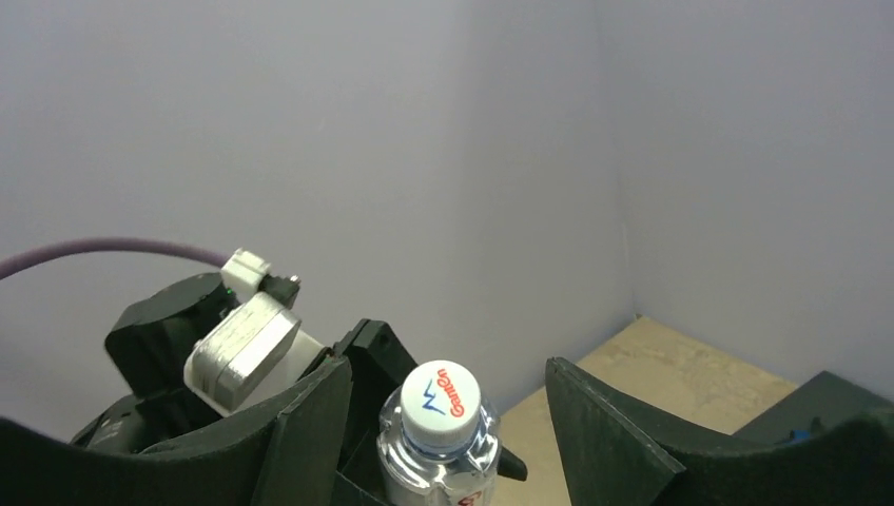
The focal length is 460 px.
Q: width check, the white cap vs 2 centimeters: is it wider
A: yes
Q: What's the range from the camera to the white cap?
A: 18.7 centimeters
